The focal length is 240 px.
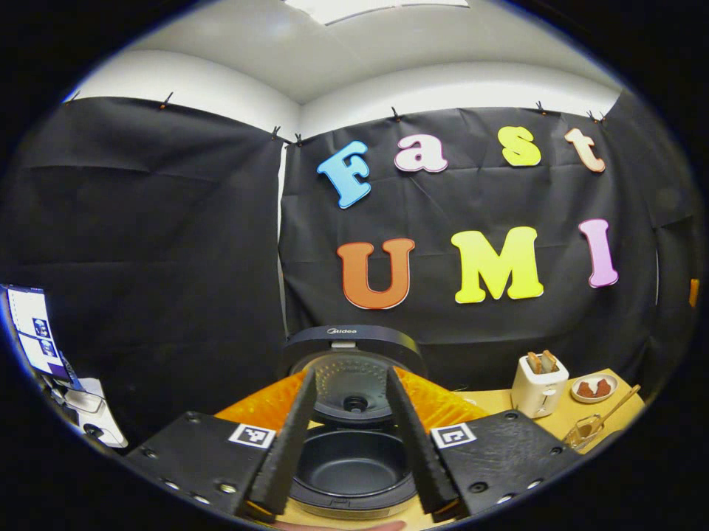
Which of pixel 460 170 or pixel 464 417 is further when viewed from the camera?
pixel 460 170

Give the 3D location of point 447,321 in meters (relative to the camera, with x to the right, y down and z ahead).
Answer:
(0.322, 0.218, 0.748)

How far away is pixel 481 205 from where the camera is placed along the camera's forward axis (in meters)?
0.77

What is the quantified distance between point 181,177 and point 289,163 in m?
0.61

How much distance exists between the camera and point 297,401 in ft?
0.34

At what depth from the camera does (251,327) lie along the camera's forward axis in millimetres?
923

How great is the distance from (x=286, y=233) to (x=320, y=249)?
196 mm

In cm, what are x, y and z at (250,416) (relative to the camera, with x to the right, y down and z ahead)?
(-4.9, 8.0, 8.1)

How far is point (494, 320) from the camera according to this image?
2.232 feet

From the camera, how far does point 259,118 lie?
1329 millimetres

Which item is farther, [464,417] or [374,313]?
[374,313]

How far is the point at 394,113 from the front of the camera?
96.0 centimetres

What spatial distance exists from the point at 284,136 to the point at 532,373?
5.159ft

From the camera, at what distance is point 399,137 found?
3.206 feet

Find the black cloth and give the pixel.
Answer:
(146, 244)

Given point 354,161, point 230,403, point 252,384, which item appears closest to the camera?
point 230,403

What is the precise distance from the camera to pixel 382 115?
3.504 feet

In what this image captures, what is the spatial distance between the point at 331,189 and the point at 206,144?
0.65 metres
